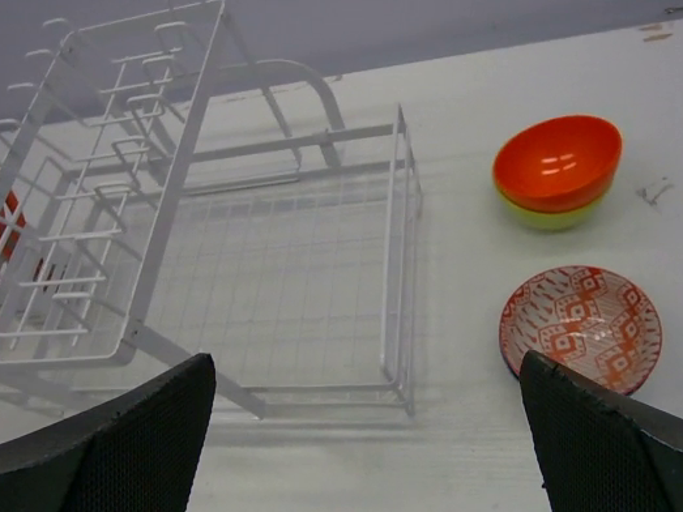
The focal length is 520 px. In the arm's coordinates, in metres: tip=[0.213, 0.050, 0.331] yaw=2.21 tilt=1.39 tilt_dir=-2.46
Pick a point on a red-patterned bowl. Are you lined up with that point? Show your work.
Red-patterned bowl: at (577, 314)
Where the gripper would land if lowered straight down: (465, 499)
Gap right in the picture ≈ 0.111 m
Gap up in the picture ≈ 0.142 m
Picture right, in the arm's axes = (cos(yaw), sin(yaw)) = (cos(2.21), sin(2.21)) = (-0.597, 0.803)
Picture up, in the arm's axes = (-sin(yaw), cos(yaw)) = (-0.803, -0.597)
Move = gap right * picture right + gap up * picture up = 0.111 * (-0.597, 0.803) + 0.142 * (-0.803, -0.597) = (-0.180, 0.004) m
Target = tip + move = (0.213, 0.050) + (-0.180, 0.004) = (0.033, 0.054) m
Distance to move = sqrt((-0.180)^2 + 0.004^2) = 0.180 m
Lined up (within 0.02 m)? 0.180 >= 0.02, so no
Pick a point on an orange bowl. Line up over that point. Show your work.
Orange bowl: at (558, 166)
Where the gripper would land if lowered straight down: (465, 499)
Gap right in the picture ≈ 0.120 m
Gap up in the picture ≈ 0.296 m
Picture right, in the arm's axes = (cos(yaw), sin(yaw)) = (cos(2.21), sin(2.21)) = (-0.597, 0.803)
Picture up, in the arm's axes = (-sin(yaw), cos(yaw)) = (-0.803, -0.597)
Move = gap right * picture right + gap up * picture up = 0.120 * (-0.597, 0.803) + 0.296 * (-0.803, -0.597) = (-0.309, -0.080) m
Target = tip + move = (0.213, 0.050) + (-0.309, -0.080) = (-0.096, -0.030) m
Distance to move = sqrt((-0.309)^2 + (-0.080)^2) = 0.319 m
Already lined up (within 0.02 m)? 0.319 >= 0.02, so no
